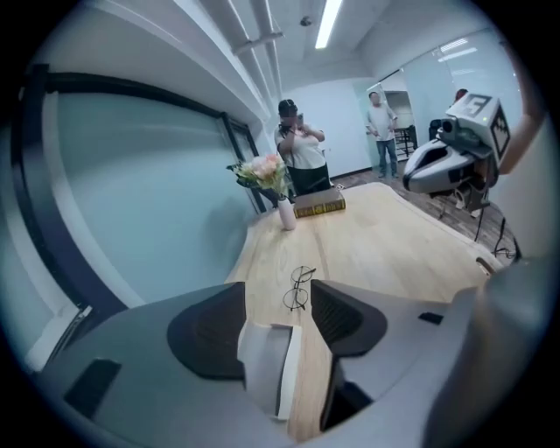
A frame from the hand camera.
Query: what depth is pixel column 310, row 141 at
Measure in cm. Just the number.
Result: 109.0
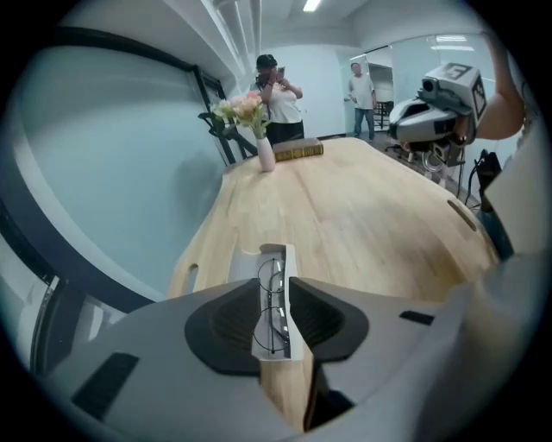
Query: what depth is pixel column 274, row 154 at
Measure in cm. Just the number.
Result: 52.3
